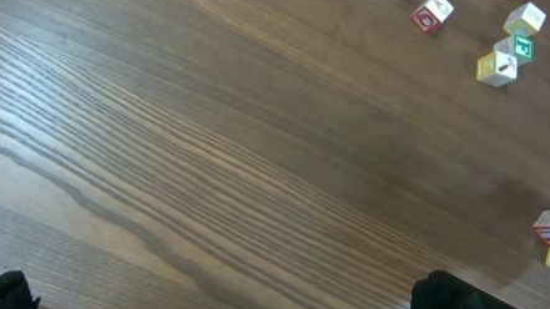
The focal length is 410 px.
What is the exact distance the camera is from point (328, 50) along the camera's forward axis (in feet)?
1.580

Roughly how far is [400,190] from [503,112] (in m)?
0.184

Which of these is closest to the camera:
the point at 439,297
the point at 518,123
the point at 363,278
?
the point at 439,297

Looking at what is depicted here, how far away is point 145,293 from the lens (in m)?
0.371

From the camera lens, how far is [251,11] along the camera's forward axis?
46.0 cm

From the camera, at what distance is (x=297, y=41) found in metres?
0.471

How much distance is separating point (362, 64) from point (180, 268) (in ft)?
1.017

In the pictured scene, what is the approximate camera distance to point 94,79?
1.285 feet

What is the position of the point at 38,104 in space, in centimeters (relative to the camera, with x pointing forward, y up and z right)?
(37.1, 4.9, -23.1)

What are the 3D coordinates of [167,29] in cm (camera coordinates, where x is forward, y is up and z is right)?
(42.5, 13.5, -11.6)

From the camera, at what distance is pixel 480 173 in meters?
0.513

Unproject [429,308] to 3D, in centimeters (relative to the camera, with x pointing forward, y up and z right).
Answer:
(9.8, -3.6, 3.5)

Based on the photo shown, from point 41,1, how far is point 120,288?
0.299 m

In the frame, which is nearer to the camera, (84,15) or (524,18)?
(84,15)

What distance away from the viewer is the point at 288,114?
1.479 ft

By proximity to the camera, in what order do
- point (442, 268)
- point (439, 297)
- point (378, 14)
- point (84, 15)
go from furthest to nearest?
point (378, 14) → point (442, 268) → point (84, 15) → point (439, 297)

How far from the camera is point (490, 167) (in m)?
0.519

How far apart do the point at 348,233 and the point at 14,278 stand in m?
0.392

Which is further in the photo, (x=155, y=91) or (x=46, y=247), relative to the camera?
(x=155, y=91)

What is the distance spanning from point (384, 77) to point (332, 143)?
0.110 meters

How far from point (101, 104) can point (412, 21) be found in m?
0.388

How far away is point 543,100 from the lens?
566 millimetres

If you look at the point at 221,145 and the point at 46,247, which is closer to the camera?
the point at 46,247
